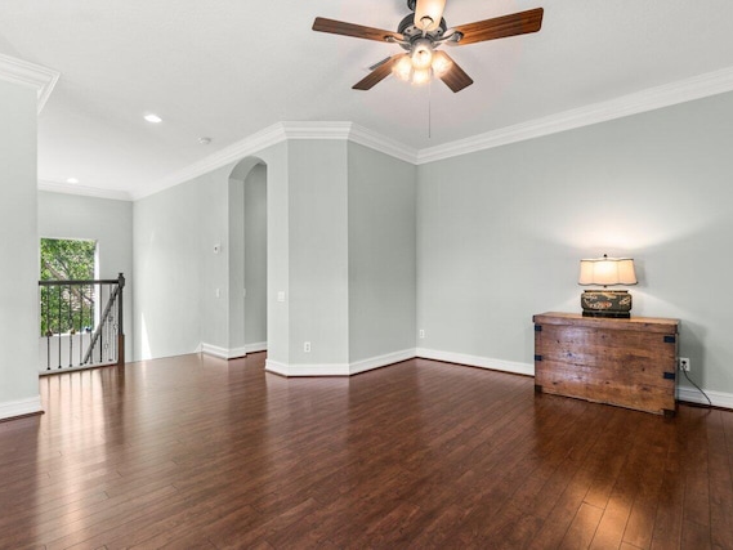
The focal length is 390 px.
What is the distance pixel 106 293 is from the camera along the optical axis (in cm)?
768

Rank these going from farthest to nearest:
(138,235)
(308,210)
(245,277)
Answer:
(138,235), (245,277), (308,210)

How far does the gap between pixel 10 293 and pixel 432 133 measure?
14.8ft

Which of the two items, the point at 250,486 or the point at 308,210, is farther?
the point at 308,210

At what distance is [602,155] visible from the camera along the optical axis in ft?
13.5

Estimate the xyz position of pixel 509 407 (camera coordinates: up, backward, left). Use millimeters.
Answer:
(-1191, -3537, -1281)

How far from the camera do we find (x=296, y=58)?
10.4ft

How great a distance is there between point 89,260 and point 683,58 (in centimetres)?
957

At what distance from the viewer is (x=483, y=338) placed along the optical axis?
4.95 metres

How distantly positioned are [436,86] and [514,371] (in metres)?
3.26

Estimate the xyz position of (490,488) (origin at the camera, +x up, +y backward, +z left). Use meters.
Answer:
(-1.20, -2.21, -0.69)

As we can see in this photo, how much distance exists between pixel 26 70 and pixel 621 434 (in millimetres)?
5567

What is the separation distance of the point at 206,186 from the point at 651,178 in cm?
566

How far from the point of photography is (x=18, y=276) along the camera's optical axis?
10.4 feet

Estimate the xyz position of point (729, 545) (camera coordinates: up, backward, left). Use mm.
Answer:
(-1202, -1772, -1613)

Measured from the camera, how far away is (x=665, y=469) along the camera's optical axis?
2.44 meters

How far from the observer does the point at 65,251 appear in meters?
7.76

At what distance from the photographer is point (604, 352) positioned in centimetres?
359

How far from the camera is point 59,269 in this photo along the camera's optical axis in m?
7.72

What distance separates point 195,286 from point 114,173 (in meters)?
2.43

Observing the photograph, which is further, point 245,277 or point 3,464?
point 245,277

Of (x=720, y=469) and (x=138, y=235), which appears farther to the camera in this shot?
(x=138, y=235)

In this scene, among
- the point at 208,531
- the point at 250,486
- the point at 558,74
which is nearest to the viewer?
the point at 208,531
